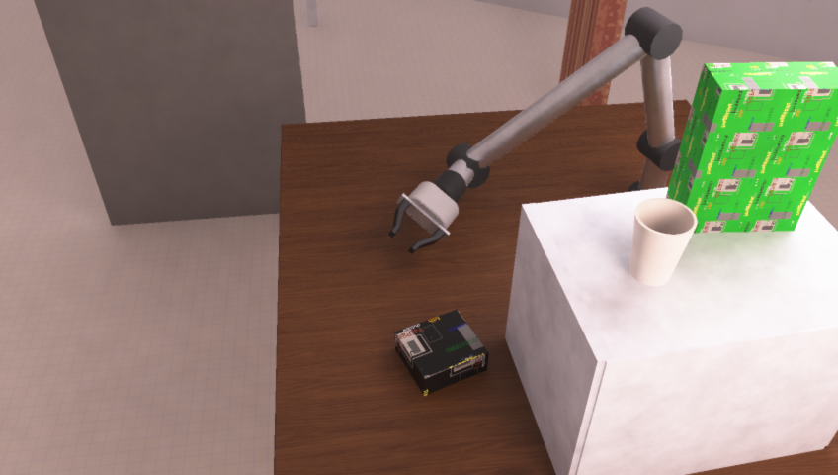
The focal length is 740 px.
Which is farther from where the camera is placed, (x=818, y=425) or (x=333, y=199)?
(x=333, y=199)

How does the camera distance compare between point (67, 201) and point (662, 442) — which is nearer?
point (662, 442)

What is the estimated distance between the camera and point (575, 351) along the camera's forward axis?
84.6 centimetres

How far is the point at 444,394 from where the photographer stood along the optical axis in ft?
3.52

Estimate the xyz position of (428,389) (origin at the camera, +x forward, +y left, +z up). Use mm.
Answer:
(1064, -13, -217)

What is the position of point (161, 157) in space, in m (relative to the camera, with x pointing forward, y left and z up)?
(2.239, 0.776, 0.240)

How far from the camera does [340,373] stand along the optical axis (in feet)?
3.61

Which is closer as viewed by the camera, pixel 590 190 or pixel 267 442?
pixel 590 190

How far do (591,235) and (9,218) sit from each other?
2.13m

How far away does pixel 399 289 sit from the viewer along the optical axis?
1233mm

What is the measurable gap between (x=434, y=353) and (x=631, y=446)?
0.30 meters

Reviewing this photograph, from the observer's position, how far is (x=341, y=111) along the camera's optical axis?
9.567 feet

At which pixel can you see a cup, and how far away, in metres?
(656, 246), 0.821 metres

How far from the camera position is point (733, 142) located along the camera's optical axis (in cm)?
85.0

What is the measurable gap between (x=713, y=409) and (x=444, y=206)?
542 mm

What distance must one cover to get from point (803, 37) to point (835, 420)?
8.922 ft

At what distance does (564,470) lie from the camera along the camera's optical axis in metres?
0.94

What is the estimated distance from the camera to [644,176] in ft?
4.43
